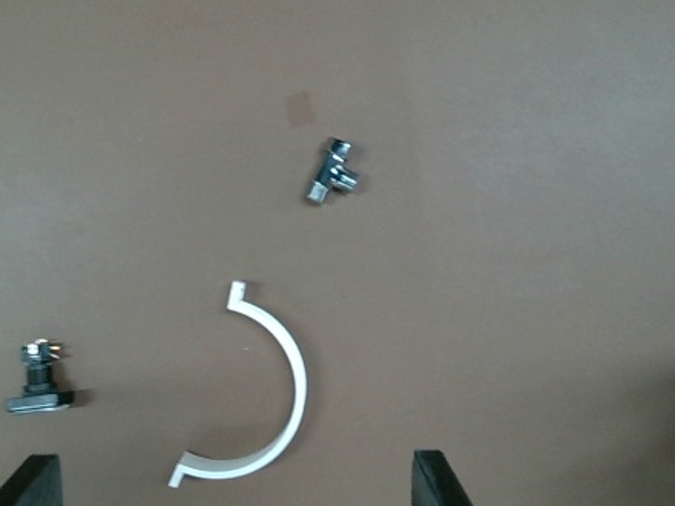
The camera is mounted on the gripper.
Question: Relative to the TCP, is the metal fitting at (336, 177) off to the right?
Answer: Yes.

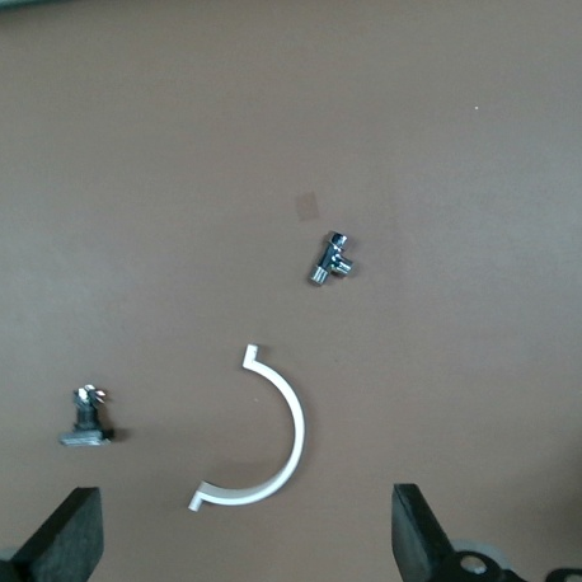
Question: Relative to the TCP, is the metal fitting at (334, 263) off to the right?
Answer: Yes.

